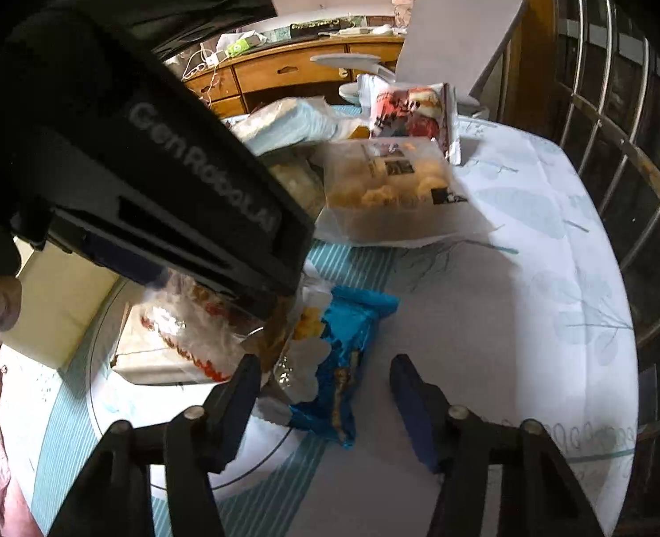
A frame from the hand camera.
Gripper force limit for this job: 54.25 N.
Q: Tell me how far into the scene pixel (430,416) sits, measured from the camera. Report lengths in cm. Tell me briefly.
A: Close to 7.4 centimetres.
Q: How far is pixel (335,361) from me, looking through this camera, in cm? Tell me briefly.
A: Roughly 11.5 centimetres.
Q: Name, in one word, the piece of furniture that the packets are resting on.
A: table
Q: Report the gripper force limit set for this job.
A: 54.25 N
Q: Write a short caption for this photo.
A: Gripper over packaged snacks on a table
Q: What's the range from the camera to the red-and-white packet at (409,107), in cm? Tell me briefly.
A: That's 21.3 centimetres.
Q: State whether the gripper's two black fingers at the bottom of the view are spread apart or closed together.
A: spread apart
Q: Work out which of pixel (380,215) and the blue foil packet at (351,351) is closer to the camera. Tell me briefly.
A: I'd say the blue foil packet at (351,351).
